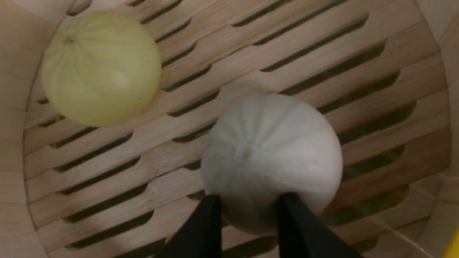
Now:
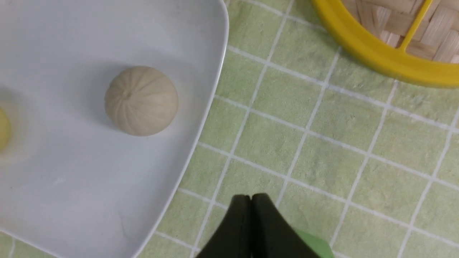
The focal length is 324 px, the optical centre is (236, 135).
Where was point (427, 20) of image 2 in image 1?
out of view
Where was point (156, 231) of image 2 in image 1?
out of view
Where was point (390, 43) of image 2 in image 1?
out of view
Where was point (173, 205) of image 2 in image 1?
out of view
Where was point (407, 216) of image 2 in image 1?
out of view
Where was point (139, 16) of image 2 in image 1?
out of view
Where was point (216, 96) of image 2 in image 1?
out of view
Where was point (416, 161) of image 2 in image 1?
out of view
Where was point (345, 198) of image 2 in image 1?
out of view
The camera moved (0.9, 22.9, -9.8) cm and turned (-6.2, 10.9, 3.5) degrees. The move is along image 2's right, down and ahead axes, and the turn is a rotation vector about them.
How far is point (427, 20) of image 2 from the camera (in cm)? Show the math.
Match in image 1: out of view, so can't triangulate
Estimated depth ≈ 22.6 cm
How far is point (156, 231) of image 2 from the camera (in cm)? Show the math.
Match in image 1: out of view, so can't triangulate
Estimated depth ≈ 26.5 cm
